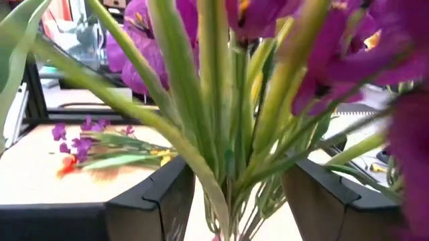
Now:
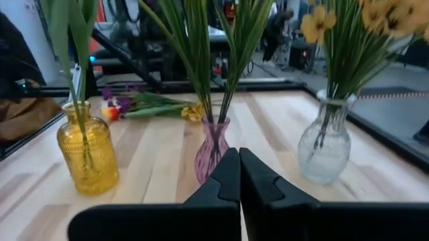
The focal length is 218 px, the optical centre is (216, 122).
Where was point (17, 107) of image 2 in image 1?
out of view
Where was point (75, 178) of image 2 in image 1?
out of view
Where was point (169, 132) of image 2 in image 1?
hidden
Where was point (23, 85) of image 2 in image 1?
out of view
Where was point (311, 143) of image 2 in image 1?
out of view
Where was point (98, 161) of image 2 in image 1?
out of view
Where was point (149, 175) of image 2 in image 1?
out of view
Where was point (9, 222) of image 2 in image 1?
out of view
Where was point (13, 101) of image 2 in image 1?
out of view
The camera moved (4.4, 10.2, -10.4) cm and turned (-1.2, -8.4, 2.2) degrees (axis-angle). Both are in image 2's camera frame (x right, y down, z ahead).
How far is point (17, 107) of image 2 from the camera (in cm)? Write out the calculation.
Same point in image 1: out of view, so can't triangulate
Depth ~ 76.9 cm
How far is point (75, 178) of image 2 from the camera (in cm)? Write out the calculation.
Same point in image 1: out of view, so can't triangulate
Depth ~ 30.7 cm
